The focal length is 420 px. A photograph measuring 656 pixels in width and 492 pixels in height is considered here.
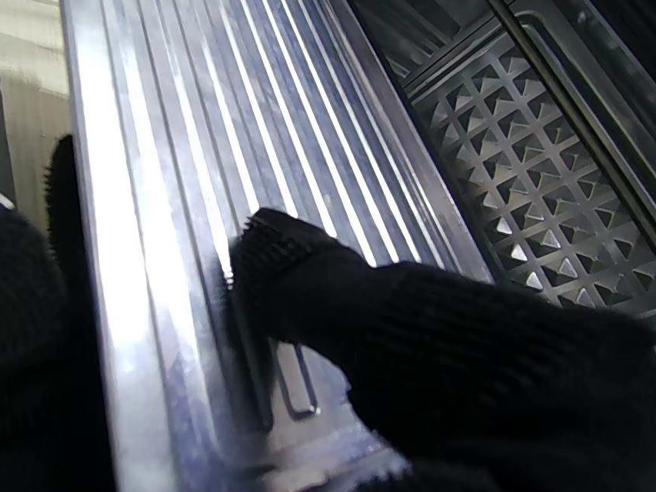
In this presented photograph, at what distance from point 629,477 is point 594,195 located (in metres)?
0.266

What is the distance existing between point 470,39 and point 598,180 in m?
0.126

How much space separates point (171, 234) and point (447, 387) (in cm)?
7.0

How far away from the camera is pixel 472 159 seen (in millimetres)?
324

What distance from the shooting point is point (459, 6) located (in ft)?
0.925

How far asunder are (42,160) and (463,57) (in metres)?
0.287

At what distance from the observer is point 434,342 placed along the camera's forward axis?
2.64 inches

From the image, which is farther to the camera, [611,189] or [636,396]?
[611,189]

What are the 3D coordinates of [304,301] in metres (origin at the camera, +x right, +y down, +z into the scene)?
(-0.005, 0.011, 0.086)

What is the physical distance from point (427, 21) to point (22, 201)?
0.265m

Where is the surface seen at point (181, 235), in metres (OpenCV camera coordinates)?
(-0.037, -0.003, 0.102)

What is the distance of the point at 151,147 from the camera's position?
4.23 inches

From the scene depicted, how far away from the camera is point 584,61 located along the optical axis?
0.268 m

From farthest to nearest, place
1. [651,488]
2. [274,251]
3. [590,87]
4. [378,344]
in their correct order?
[590,87] > [274,251] > [378,344] > [651,488]

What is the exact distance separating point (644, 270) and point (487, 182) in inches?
4.14

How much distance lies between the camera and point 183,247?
101 mm

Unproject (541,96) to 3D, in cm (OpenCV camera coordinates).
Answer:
(14.2, -10.0, 30.0)

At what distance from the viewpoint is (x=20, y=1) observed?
0.190 metres

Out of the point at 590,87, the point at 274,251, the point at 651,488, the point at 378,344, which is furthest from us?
the point at 590,87

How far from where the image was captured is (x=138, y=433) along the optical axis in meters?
0.071

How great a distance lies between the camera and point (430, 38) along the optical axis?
0.302m

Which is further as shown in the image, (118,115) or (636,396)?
(118,115)

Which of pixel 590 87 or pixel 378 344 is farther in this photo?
pixel 590 87
